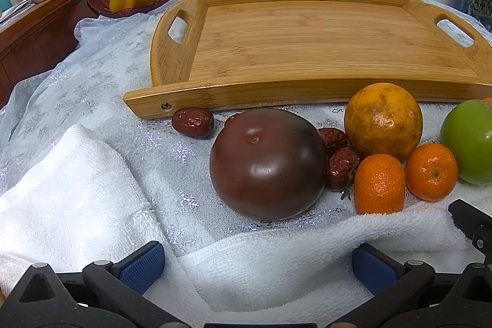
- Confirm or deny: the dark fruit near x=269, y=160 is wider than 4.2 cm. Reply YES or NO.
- YES
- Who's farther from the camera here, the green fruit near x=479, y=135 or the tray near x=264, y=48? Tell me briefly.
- The tray is further.
